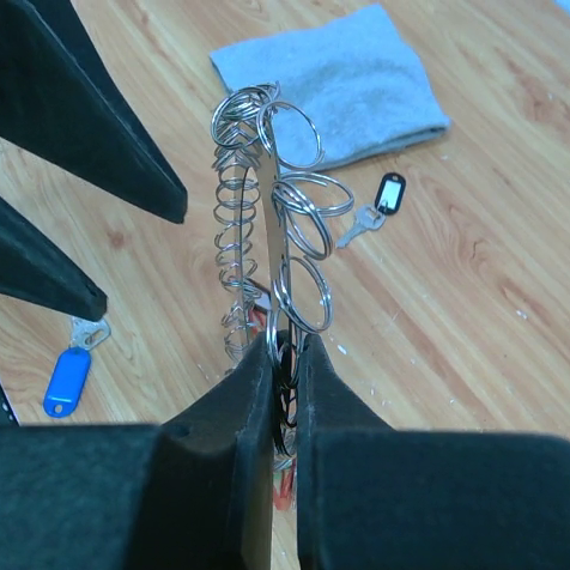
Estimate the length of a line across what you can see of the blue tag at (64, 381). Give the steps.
Physical size ≈ 2.3 cm
Opposite edges: (51, 377), (83, 387)
Apparent size = √((83 − 51)² + (387 − 377)²) = 34 px
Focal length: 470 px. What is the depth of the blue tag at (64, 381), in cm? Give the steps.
Distance = focal length × physical size ÷ apparent size = 470 × 2.3 ÷ 34 = 31.8 cm
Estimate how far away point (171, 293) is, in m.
0.36
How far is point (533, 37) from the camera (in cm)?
53.7
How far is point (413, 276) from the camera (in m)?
0.38
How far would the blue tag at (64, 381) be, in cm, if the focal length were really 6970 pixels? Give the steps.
Distance = focal length × physical size ÷ apparent size = 6970 × 2.3 ÷ 34 = 471.5 cm
